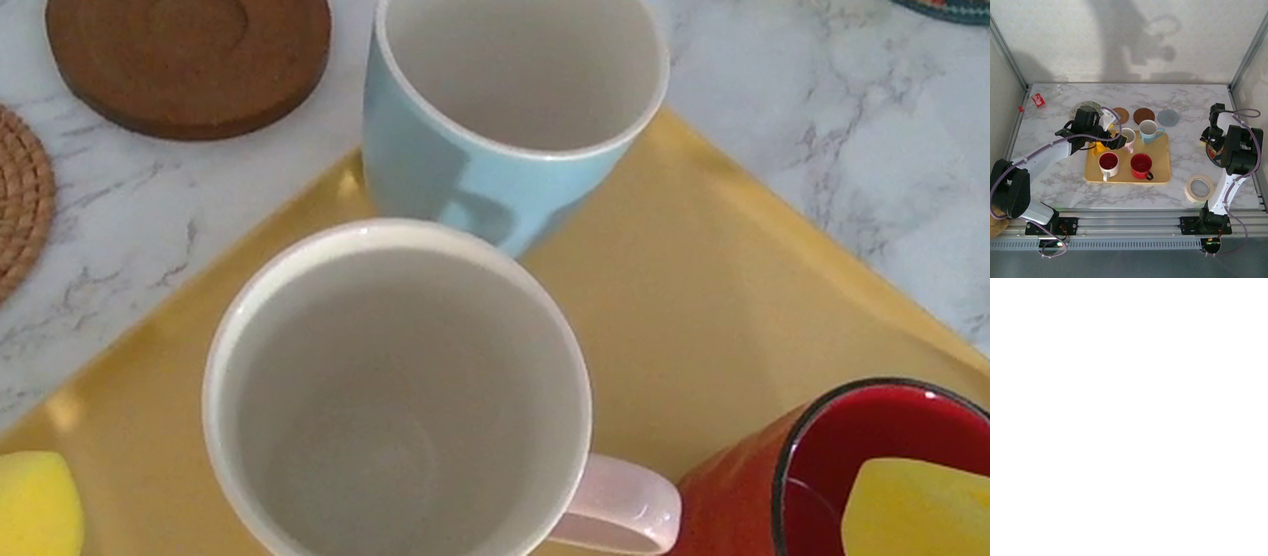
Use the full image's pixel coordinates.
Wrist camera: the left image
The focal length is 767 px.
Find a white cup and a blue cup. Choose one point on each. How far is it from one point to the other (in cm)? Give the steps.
White cup: at (401, 410), depth ~ 25.2 cm
Blue cup: at (515, 50), depth ~ 25.8 cm
Offset across the image ~ 12.6 cm
Depth offset = 25.8 - 25.2 = 0.6 cm
Total distance = sqrt(offset across the image**2 + depth offset**2) = sqrt(12.6**2 + 0.6**2) = 12.6 cm
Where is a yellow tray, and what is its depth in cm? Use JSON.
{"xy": [769, 303], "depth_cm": 30.9}
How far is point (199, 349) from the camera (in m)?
0.255
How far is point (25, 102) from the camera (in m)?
0.287
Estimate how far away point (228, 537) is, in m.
0.233
